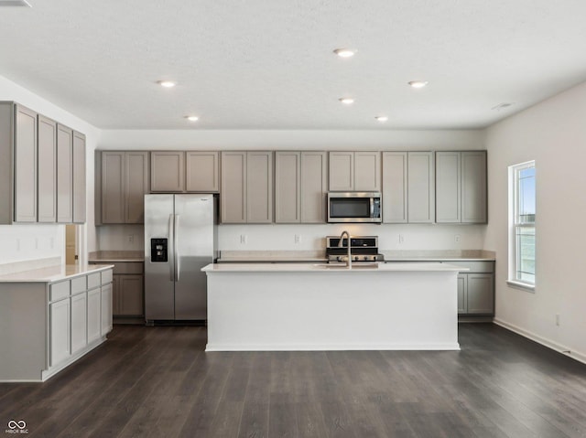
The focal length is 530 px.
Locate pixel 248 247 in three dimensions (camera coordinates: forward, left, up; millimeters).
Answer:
(7598, 640, -409)

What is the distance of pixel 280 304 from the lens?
5.47 m

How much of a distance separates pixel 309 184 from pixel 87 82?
326 centimetres

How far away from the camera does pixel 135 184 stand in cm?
728

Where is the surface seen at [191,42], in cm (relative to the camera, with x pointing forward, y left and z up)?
(394, 76, 132)

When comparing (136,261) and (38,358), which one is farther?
(136,261)

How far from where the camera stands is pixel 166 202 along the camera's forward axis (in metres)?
6.92

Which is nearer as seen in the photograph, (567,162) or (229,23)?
(229,23)

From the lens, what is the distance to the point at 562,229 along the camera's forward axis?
5.35m

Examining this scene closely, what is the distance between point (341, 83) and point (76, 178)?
9.72ft

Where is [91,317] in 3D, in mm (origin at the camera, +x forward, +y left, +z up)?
(5328, 2041, -1000)

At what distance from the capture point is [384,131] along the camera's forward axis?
25.1 ft

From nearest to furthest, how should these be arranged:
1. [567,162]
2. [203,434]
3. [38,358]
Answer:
[203,434] → [38,358] → [567,162]

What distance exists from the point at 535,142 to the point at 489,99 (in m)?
0.79

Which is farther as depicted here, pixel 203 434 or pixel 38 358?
pixel 38 358

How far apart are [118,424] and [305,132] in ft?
16.8

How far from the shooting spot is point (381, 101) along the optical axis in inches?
229

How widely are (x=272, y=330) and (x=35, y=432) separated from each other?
2.61 metres

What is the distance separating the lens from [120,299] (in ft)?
23.0

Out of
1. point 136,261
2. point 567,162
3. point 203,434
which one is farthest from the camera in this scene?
point 136,261

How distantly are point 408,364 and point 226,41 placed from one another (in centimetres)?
324

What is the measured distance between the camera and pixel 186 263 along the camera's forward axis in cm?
691

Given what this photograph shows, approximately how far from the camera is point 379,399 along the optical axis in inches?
153
